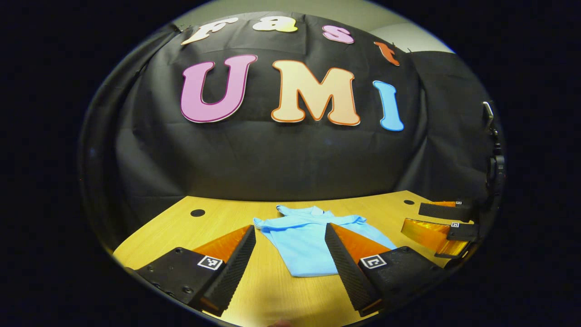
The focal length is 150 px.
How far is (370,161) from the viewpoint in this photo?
20.73 inches

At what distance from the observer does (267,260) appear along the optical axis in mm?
229

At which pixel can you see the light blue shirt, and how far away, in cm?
(304, 242), 29.5 cm

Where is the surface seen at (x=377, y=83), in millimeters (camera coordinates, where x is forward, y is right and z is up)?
(468, 399, 428)

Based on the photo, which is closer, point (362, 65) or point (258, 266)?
point (258, 266)

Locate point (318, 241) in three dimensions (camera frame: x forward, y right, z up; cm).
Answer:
(29.4, 6.6, -20.0)

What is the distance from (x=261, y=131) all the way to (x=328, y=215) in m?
0.381

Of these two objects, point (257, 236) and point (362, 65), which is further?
point (362, 65)

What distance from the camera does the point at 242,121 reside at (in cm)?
44.6

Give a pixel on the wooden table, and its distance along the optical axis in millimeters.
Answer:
(218, 220), 377 millimeters

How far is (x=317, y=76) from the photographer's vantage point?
0.444 meters

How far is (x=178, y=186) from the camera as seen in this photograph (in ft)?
1.558

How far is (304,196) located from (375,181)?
1.042ft

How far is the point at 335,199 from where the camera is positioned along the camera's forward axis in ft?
1.826

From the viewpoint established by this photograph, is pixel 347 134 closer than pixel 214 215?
No

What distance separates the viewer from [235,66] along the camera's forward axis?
14.80 inches

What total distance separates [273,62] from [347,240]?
0.610 meters

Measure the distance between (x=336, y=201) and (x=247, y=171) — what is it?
35.8 centimetres

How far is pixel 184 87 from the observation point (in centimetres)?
35.7
